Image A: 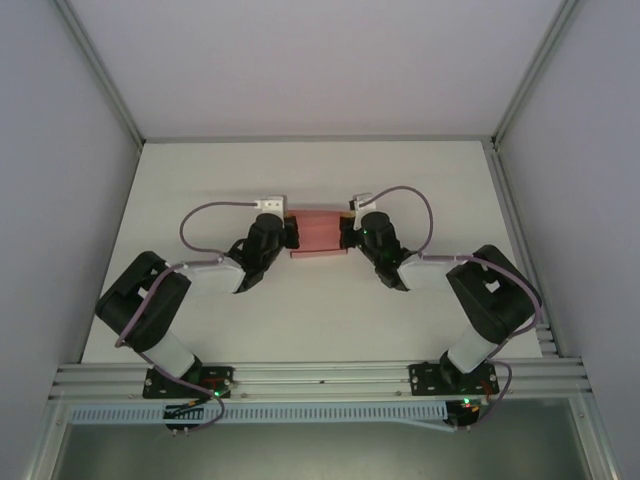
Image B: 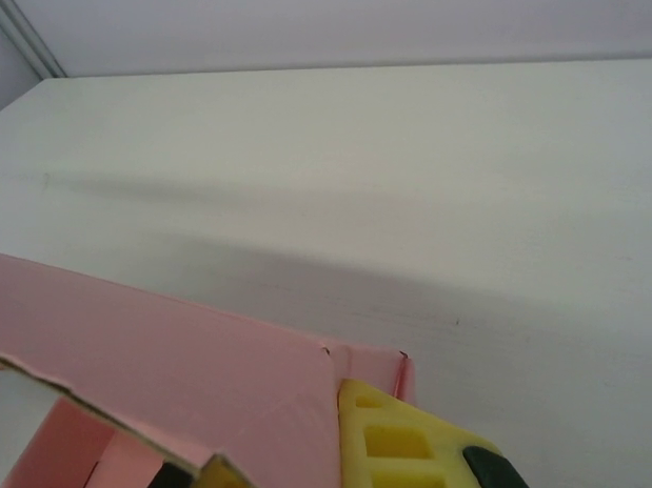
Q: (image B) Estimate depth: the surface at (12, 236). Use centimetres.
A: 34.2 centimeters.
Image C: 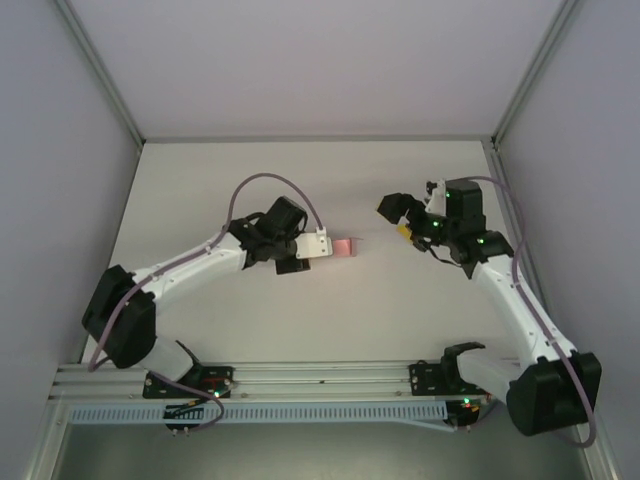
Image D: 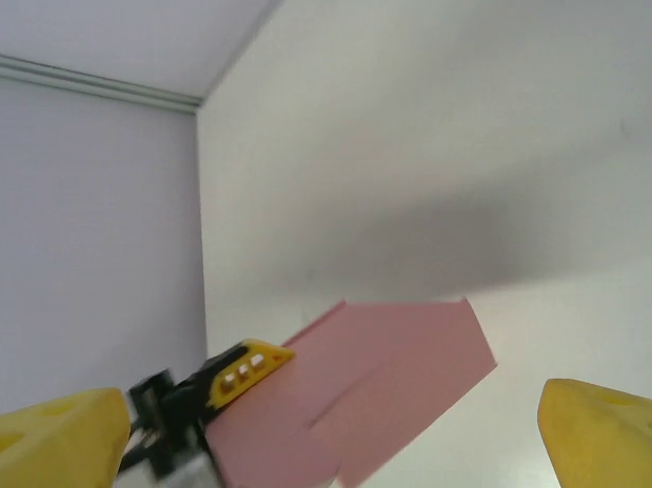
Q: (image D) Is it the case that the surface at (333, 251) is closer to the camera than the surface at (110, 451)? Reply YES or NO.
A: NO.
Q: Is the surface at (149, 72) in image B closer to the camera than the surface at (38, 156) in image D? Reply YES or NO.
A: YES.
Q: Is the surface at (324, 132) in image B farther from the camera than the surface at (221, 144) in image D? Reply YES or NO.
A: NO.
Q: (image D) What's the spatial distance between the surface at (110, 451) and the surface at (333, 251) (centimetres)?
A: 36.3 centimeters.
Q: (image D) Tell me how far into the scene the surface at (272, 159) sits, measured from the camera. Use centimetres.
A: 55.5 centimeters.
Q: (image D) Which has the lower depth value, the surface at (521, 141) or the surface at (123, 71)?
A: The surface at (521, 141).
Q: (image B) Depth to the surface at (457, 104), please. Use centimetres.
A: 32.8 centimeters.
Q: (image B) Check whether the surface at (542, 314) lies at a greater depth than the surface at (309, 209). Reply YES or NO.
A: NO.
